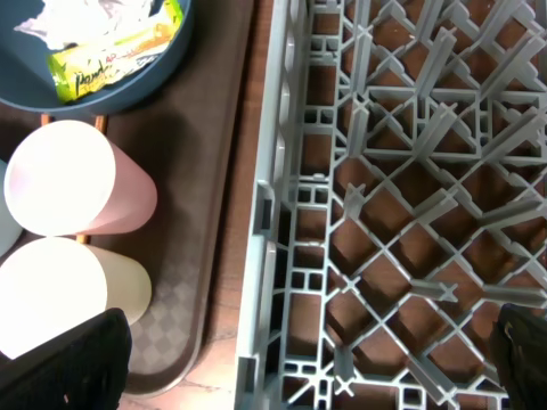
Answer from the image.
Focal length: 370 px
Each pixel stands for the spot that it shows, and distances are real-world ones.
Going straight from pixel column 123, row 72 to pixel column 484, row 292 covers 13.4 inches.
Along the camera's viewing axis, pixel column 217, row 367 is 11.6 inches out.
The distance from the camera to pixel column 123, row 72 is 12.7 inches.
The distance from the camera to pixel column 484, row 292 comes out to 10.5 inches.
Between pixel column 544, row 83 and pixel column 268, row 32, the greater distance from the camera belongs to pixel column 268, row 32.
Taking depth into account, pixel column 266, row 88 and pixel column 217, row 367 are 8.4 inches apart.
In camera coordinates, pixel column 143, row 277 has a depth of 11.8 inches.
